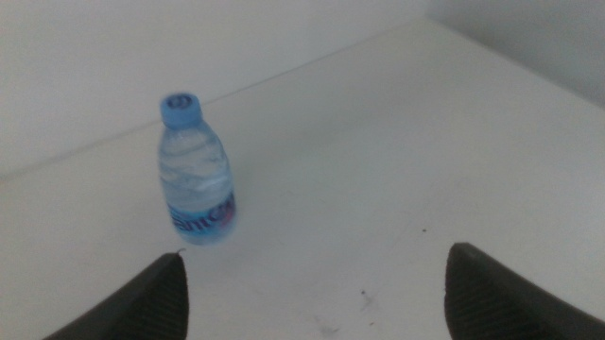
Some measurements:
**Question:** Left or right: in which direction does the blue cap seen at (180, 107) need to move to be horizontally centred, with the camera kept still?
**Answer:** right

**Question:** With the gripper held still, toward which side of the image should the bottle be moved to come in line with it?
**Answer:** right

**Question:** Would advancing the gripper 41 cm along its pointing direction leave the fingertips short of the point level with the bottle? (Y/N)
**Answer:** N

